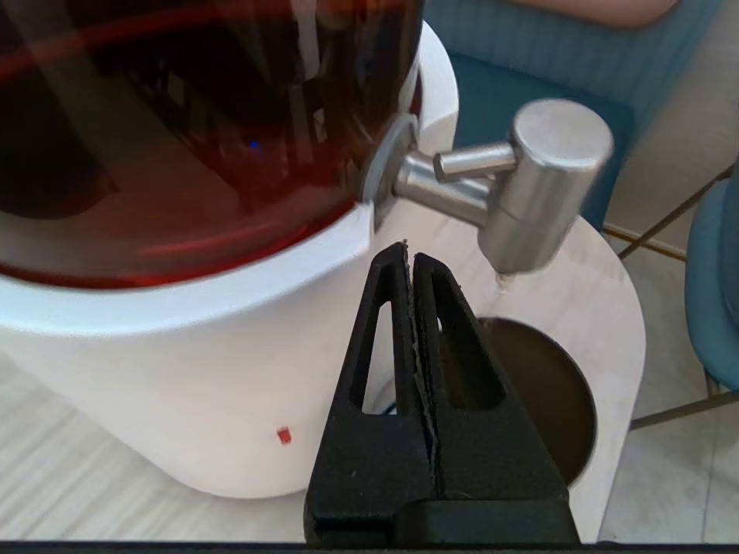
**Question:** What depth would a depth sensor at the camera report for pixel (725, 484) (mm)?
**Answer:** about 1021mm

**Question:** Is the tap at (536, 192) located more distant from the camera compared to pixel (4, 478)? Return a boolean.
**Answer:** false

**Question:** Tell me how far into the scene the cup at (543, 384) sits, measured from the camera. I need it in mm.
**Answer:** about 211mm

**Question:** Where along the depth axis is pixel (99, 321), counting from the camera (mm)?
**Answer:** about 124mm

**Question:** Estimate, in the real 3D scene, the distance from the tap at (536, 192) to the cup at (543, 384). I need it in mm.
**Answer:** about 110mm

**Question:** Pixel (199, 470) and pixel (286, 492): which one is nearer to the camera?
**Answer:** pixel (199, 470)

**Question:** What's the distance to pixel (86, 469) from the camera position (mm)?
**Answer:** about 331mm

